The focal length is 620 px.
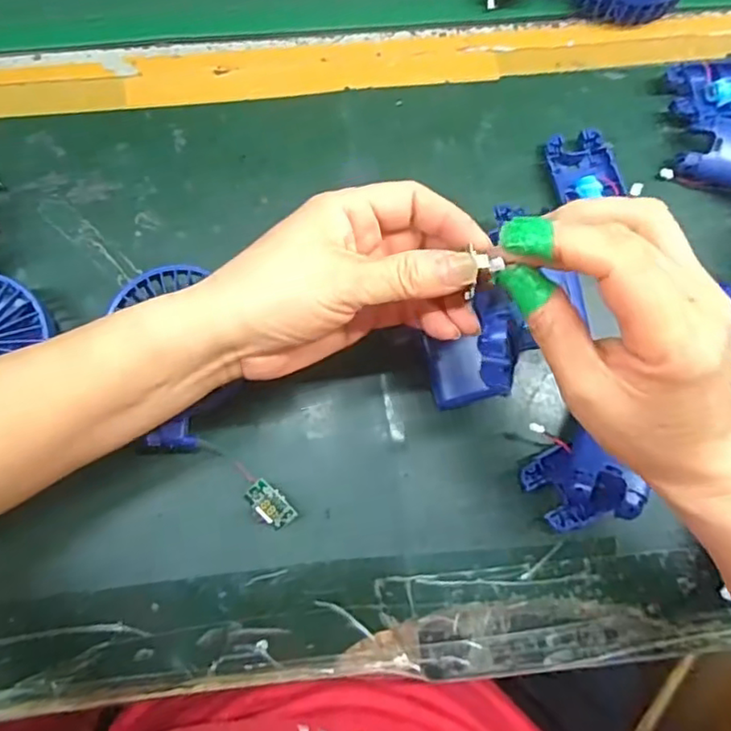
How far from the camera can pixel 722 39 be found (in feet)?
1.547

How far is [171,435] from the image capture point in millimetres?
357

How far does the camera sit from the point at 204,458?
0.379 metres

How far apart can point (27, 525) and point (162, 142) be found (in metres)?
0.265

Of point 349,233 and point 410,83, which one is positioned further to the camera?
point 410,83

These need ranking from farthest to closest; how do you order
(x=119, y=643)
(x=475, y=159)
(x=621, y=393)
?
(x=475, y=159) > (x=119, y=643) > (x=621, y=393)

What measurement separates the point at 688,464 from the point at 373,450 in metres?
0.181

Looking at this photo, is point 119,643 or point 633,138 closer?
point 119,643

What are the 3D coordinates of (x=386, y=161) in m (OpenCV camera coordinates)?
(0.013, -0.145, 0.424)

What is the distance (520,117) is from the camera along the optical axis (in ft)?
1.460

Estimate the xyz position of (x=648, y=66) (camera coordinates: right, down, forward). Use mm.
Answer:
(206, -224, 459)

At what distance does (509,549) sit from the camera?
39.5 cm

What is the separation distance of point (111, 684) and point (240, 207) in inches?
11.74

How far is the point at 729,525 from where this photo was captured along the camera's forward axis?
27.6 centimetres

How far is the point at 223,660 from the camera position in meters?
0.366

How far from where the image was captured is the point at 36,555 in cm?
36.8

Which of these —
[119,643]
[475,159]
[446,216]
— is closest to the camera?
[446,216]

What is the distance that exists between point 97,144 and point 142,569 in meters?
0.283

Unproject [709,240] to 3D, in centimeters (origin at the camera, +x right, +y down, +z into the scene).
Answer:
(23.4, -9.0, 44.5)

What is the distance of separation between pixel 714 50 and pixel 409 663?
0.480 metres

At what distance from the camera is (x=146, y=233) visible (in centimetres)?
40.1

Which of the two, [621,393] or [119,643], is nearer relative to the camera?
[621,393]

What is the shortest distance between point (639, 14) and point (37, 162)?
450 mm
